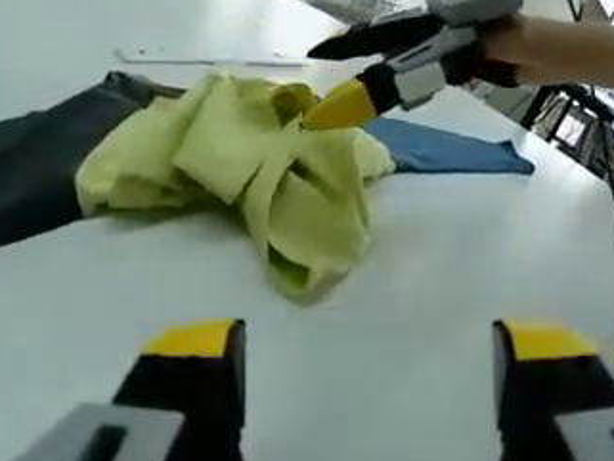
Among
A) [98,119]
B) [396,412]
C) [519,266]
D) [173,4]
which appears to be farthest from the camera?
[173,4]

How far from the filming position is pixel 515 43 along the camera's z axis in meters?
0.231

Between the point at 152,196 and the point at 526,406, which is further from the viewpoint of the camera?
the point at 152,196

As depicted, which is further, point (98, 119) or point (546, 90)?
point (546, 90)

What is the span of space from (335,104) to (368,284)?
0.393ft

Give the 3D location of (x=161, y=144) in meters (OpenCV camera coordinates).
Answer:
(-0.098, -0.053, 0.252)

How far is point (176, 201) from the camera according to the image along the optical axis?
259mm

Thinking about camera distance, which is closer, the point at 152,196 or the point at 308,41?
the point at 152,196

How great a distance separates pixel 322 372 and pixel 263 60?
49.1 centimetres

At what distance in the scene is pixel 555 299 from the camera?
0.308 m

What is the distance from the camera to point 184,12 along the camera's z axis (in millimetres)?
654

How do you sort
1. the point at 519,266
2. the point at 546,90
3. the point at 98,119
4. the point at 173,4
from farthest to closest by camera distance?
1. the point at 546,90
2. the point at 173,4
3. the point at 519,266
4. the point at 98,119

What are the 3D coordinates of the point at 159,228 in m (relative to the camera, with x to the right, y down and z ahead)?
(-0.095, 0.002, 0.248)

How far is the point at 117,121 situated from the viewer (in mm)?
308

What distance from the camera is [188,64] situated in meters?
0.470

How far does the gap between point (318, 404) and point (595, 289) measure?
0.321 metres

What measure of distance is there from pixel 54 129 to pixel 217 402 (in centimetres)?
28.2

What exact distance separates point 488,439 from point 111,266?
0.752 feet

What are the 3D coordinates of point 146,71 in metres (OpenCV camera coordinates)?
(-0.191, -0.172, 0.413)

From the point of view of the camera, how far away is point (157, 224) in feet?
0.821

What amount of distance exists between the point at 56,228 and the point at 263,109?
0.182 metres

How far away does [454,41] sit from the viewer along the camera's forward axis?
0.228 m

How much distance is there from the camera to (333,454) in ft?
0.555
